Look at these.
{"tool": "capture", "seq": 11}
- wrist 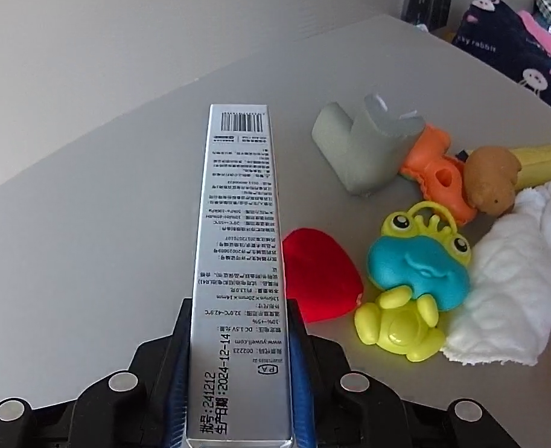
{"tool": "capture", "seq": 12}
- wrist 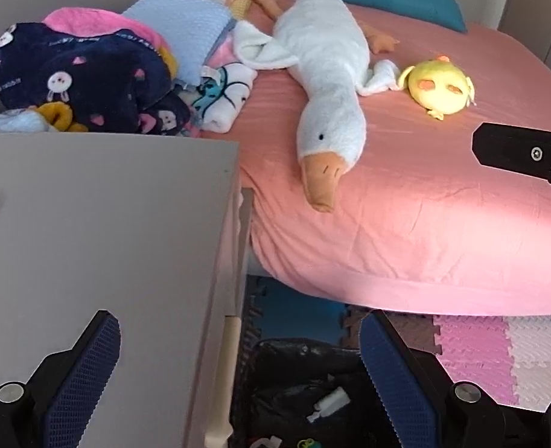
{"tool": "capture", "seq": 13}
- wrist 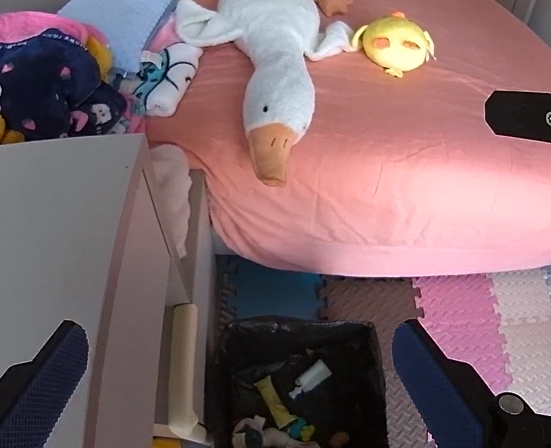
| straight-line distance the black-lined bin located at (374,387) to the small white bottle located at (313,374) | 18.5 cm |
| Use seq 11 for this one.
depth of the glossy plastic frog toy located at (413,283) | 16.2 cm |
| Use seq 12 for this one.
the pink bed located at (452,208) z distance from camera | 75.5 cm |
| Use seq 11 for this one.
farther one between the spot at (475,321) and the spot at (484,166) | the spot at (484,166) |
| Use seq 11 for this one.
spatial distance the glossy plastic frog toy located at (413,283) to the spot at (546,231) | 9.7 cm |
